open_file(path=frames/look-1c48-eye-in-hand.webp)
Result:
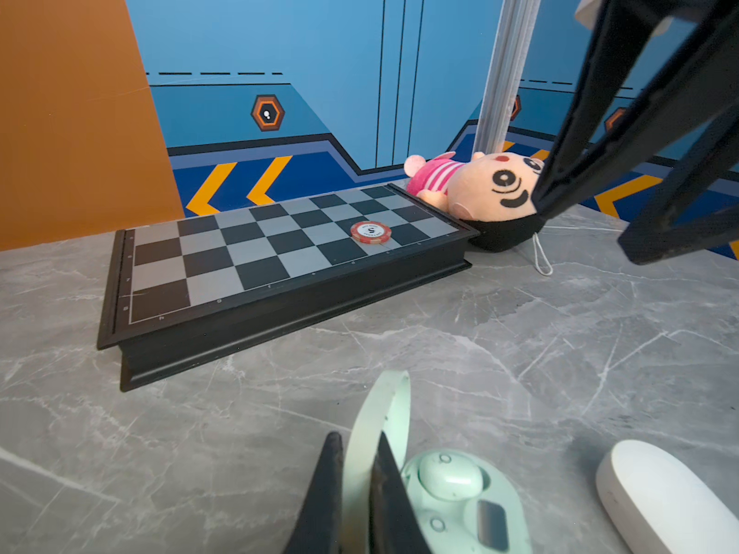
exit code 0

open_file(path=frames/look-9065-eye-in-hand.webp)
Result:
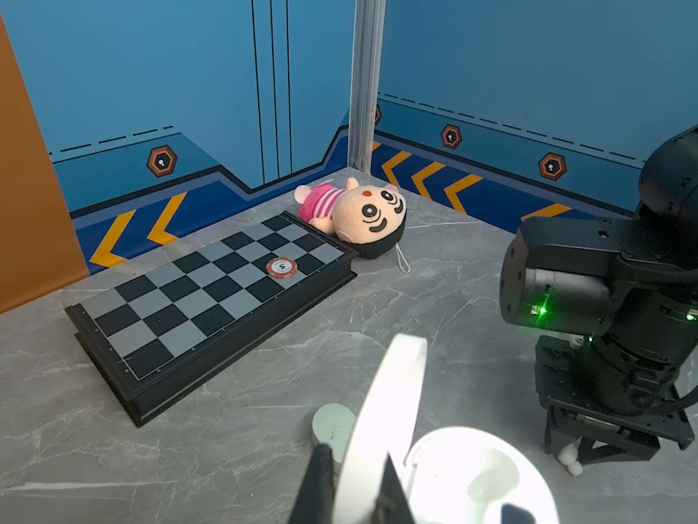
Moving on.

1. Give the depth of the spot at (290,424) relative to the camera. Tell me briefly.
Depth: 389 mm.
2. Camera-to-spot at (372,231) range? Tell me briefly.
Roughly 558 mm from the viewpoint.
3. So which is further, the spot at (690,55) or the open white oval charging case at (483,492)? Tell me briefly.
Probably the spot at (690,55).
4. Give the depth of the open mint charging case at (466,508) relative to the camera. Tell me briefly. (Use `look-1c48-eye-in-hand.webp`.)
Approximately 102 mm.
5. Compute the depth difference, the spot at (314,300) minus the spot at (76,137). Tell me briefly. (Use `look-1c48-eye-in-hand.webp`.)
Roughly -78 mm.
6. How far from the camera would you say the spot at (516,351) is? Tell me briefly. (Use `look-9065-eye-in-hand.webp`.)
Maybe 478 mm.
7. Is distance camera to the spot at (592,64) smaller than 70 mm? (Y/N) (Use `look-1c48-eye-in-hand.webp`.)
N.
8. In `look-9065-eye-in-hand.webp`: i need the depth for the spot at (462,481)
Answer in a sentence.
The spot at (462,481) sits about 109 mm away.
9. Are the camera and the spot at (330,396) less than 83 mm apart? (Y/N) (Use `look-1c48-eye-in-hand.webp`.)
N.
